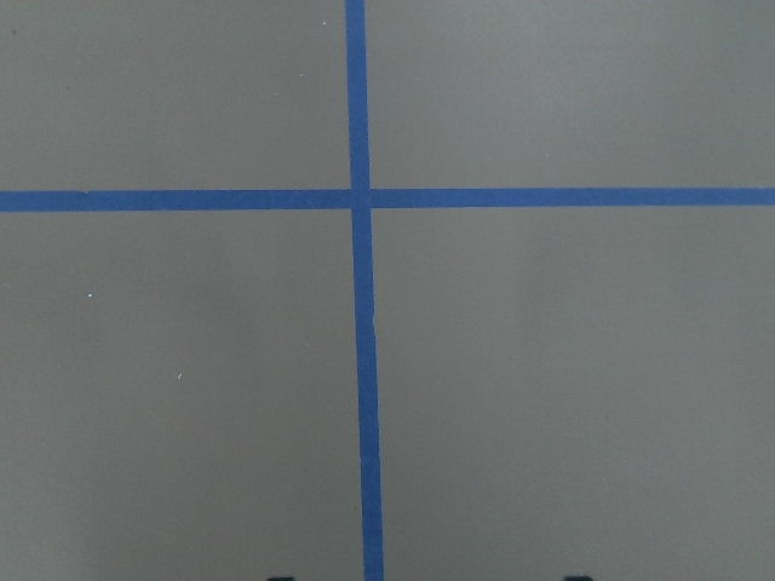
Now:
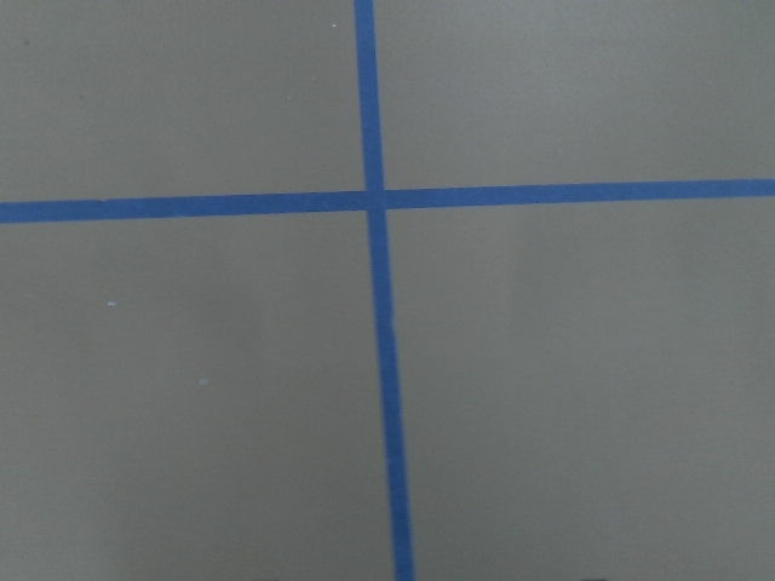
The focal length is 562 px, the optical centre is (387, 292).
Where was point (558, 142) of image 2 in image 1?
[546, 146]
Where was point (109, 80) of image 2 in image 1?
[96, 71]
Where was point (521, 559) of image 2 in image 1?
[495, 563]
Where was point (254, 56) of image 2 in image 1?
[243, 51]
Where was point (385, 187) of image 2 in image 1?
[371, 185]
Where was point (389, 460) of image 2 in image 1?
[366, 460]
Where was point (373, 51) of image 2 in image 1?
[363, 50]
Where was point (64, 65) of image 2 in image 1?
[52, 55]
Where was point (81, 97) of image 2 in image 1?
[68, 87]
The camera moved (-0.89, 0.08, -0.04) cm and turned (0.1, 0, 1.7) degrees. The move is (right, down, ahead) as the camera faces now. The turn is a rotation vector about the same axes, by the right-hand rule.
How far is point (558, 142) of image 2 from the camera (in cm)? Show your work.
In image 1: (546, 146)
Lens distortion: small
With the camera's turn undone = (546, 146) rotated by (-0.1, 0, -1.7) degrees = (542, 142)
Parallax in x = 542 - 558 = -16 px
Pixels from centre = 542 - 387 = 155 px
Depth = (focal length * move right - pixels from centre * move ahead) / parallax = (562 * (-0.89) - 155 * (-0.04)) / (-16) = (-500.18 - (-6.2)) / (-16) = -493.98 / (-16) = 30.9 cm
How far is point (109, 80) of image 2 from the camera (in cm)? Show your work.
In image 1: (96, 71)
Lens distortion: small
With the camera's turn undone = (96, 71) rotated by (-0.1, 0, -1.7) degrees = (90, 81)
Parallax in x = 90 - 109 = -19 px
Pixels from centre = 90 - 387 = -297 px
Depth = (focal length * move right - pixels from centre * move ahead) / parallax = (562 * (-0.89) - (-297) * (-0.04)) / (-19) = (-500.18 - 11.88) / (-19) = -512.06 / (-19) = 27.0 cm
